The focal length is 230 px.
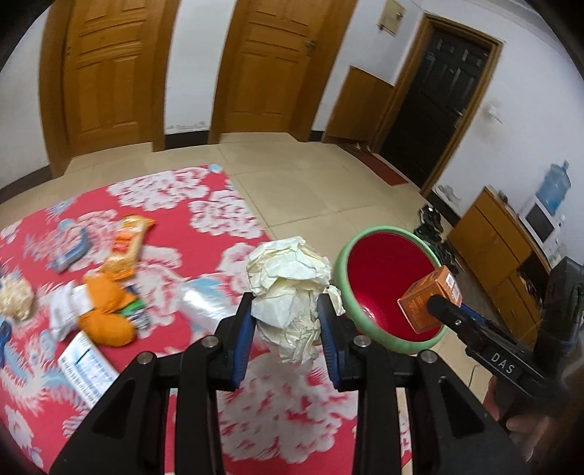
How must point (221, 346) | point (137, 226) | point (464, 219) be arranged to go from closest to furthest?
point (221, 346), point (137, 226), point (464, 219)

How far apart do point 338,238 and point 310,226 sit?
169 millimetres

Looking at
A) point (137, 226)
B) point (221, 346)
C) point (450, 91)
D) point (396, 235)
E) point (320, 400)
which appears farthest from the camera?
point (450, 91)

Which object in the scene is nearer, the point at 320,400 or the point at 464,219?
the point at 320,400

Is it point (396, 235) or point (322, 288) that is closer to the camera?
point (322, 288)

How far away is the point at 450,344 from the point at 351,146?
214.4 centimetres

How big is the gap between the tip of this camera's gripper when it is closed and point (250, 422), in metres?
0.130

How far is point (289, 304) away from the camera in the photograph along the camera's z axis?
105 millimetres

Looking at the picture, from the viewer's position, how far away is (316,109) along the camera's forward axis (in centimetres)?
180.3

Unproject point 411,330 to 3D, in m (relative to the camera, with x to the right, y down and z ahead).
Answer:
(0.272, 0.197, 0.419)

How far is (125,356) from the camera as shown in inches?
6.00

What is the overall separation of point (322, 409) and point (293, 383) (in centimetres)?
3.9

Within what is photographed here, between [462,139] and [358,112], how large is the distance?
112.3cm

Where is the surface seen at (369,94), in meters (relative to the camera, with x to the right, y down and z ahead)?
(0.829, -1.530, 1.861)

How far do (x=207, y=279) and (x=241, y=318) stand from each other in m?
0.163

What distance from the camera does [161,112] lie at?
46.22 inches

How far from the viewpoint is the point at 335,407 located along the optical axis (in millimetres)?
173

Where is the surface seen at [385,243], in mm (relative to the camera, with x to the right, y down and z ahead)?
(198, 2, 434)

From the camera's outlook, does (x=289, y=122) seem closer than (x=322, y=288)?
No

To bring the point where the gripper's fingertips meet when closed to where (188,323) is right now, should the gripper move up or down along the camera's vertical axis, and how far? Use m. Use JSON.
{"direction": "down", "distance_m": 0.047}

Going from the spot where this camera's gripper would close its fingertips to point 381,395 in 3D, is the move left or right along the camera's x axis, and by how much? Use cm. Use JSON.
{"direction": "right", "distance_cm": 2.6}

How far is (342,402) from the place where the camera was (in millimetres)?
178

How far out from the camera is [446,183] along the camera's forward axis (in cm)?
178.2

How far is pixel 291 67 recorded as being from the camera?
155.7 centimetres

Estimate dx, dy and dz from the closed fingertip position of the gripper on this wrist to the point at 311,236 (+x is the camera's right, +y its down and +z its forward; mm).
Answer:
(118, -65, 1038)

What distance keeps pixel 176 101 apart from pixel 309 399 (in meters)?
1.695

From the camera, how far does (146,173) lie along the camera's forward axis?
1182mm
